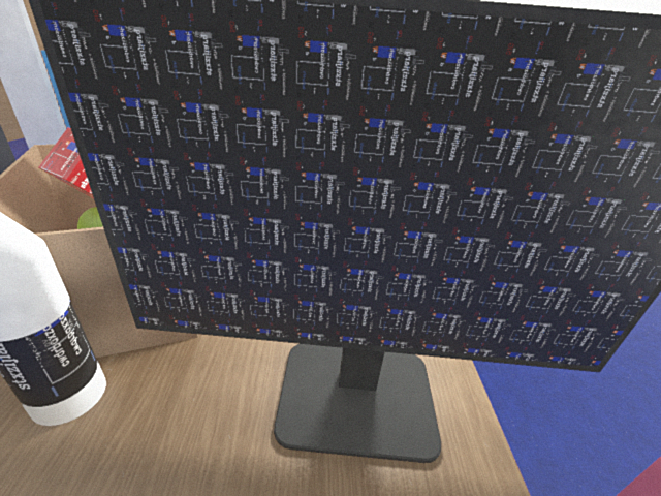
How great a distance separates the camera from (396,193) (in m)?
0.329

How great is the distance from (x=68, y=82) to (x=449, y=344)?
0.475m

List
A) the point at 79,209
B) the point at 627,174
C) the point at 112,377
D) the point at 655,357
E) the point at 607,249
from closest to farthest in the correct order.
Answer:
1. the point at 627,174
2. the point at 607,249
3. the point at 112,377
4. the point at 79,209
5. the point at 655,357

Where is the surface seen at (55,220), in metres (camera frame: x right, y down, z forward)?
(-0.564, -0.056, 0.709)

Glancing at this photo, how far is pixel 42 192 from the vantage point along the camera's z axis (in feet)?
2.205

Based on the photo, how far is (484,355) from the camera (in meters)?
0.440

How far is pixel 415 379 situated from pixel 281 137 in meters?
0.410

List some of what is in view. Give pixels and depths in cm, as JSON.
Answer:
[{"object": "monitor", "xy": [372, 187], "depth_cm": 32.7}]

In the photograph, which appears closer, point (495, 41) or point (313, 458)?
point (495, 41)

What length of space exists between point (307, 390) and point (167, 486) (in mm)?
197

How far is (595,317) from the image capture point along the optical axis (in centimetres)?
39.5

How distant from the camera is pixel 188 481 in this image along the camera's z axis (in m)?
0.402

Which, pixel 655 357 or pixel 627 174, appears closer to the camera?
pixel 627 174

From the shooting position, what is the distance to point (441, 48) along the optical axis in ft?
0.864

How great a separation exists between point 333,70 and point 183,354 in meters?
0.476

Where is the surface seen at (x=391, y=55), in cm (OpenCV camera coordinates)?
(4.8, -14.9, 26.8)

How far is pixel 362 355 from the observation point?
0.468 m

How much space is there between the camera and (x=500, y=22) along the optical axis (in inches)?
9.94
